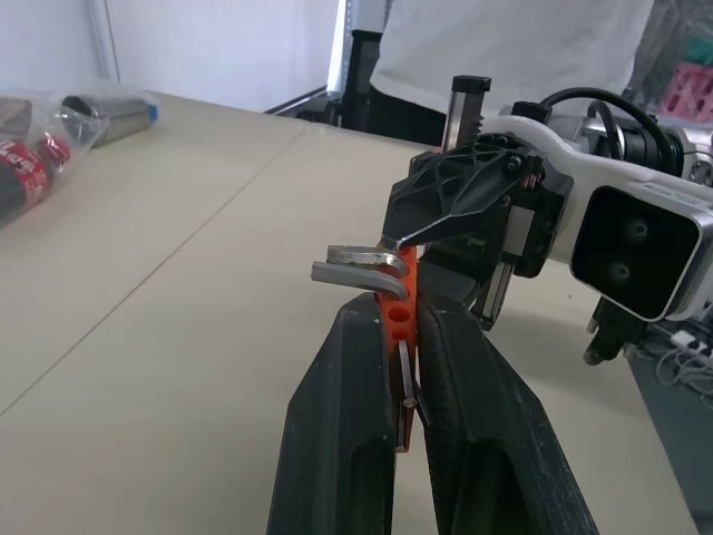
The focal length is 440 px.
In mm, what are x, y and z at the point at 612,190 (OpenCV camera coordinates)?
(91, -29, 156)

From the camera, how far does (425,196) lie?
114 mm

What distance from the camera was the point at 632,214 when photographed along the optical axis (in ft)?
0.497

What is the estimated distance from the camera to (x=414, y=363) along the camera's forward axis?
0.084 metres

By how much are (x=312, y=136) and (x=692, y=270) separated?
0.623m

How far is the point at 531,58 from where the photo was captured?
66.0 centimetres

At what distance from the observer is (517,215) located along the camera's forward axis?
0.553 feet

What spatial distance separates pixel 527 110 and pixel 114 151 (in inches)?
20.22

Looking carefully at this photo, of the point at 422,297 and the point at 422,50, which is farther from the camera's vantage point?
the point at 422,50

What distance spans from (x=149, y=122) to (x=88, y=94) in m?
0.090

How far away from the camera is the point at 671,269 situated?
0.480ft

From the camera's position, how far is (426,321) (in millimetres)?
81

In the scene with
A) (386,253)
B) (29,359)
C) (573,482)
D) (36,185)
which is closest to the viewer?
(573,482)

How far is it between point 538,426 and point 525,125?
0.154 metres

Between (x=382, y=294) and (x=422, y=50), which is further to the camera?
(x=422, y=50)

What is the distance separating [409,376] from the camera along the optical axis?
8.2 cm

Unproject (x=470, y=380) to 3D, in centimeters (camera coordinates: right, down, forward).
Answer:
(1.7, 1.6, 6.6)

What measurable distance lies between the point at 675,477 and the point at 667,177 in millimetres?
205

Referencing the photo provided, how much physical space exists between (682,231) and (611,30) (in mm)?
648

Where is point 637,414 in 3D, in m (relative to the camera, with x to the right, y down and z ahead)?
(0.193, 0.098, 0.299)

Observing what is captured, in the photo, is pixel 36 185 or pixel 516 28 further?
pixel 516 28

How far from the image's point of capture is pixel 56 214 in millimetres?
412

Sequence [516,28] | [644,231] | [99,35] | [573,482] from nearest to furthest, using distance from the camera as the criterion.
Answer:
[573,482] < [644,231] < [516,28] < [99,35]
